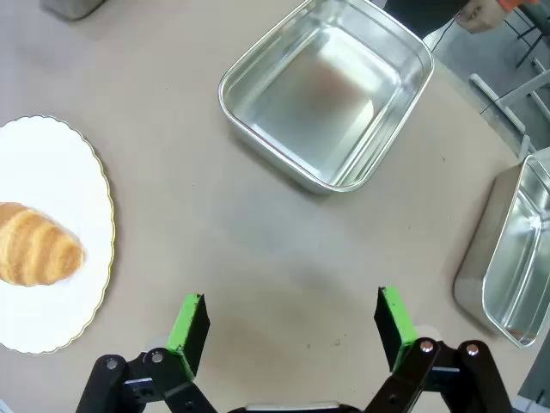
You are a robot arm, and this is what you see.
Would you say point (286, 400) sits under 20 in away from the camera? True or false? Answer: true
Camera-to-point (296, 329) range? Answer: about 9.8 in
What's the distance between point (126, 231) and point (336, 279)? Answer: about 7.2 in
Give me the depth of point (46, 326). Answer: about 8.2 in
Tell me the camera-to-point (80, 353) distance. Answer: about 8.7 in
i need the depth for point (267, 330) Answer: about 9.6 in
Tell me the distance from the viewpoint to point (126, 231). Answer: about 9.4 in
